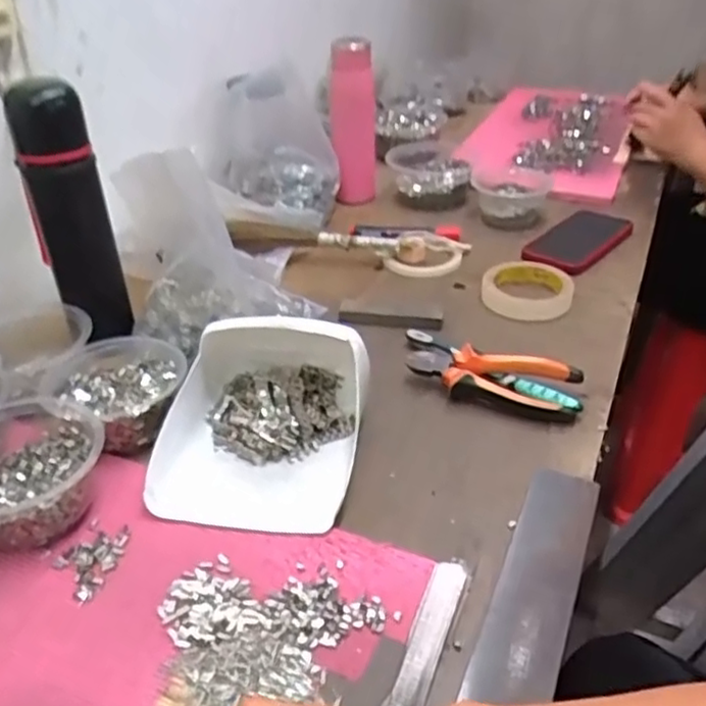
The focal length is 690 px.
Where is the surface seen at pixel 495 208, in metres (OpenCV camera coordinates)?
(0.193, -0.196, 0.936)

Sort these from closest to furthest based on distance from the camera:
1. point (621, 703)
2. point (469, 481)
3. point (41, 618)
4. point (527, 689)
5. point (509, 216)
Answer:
point (621, 703) → point (527, 689) → point (41, 618) → point (469, 481) → point (509, 216)

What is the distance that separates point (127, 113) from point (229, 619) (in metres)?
0.65

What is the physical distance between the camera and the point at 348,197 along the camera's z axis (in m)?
1.03

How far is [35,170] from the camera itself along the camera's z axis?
1.976ft

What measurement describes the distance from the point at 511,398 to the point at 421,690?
10.82 inches

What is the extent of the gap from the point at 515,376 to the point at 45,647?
42.2 cm

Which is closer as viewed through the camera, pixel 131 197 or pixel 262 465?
pixel 262 465

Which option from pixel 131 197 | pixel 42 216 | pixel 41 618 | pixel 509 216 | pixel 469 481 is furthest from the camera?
pixel 509 216

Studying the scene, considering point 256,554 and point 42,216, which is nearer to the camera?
point 256,554

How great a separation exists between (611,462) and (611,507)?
3.58 inches

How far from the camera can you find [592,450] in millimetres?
569

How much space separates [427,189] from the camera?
101.6cm

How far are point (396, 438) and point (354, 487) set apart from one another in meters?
0.08

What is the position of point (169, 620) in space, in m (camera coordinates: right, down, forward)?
(-0.114, 0.167, 0.432)

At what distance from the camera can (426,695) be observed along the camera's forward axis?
395 mm

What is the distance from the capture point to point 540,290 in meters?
0.77

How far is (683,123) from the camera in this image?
1014 mm

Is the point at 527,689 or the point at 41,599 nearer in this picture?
the point at 527,689

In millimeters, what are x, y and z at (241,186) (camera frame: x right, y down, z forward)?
(-148, -221, 908)

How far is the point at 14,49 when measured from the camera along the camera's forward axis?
702mm

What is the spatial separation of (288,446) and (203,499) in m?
0.08

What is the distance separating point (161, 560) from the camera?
0.47 metres
